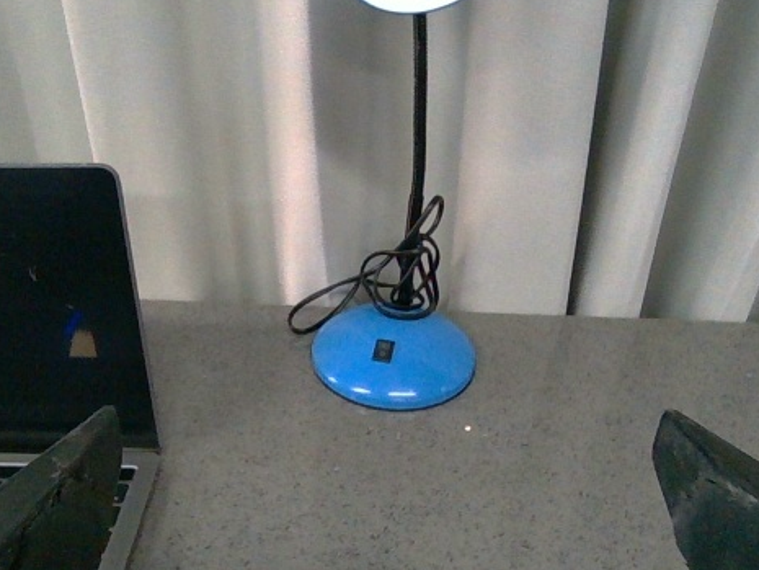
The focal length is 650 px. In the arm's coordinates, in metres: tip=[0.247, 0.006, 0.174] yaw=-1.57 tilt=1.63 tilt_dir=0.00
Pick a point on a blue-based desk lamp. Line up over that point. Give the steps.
Blue-based desk lamp: pixel (395, 355)
Where the gripper would land: below the image
Gap right in the image ~ 0.045 m
Gap up in the image ~ 0.362 m
Image right, in the arm's axes = (cos(yaw), sin(yaw)) = (cos(-1.57), sin(-1.57)) = (0.001, -1.000)
Image up, in the arm's axes = (-sin(yaw), cos(yaw)) = (1.000, 0.001)
Move = gap right * image right + gap up * image up = 0.045 * (0.001, -1.000) + 0.362 * (1.000, 0.001) = (0.362, -0.045) m
Target = tip + move = (0.247, 0.006) + (0.362, -0.045) = (0.609, -0.039) m
Distance to move = sqrt(0.362**2 + (-0.045)**2) = 0.365 m
Lined up before moving (within 0.02 m)? 0.365 >= 0.02, so no
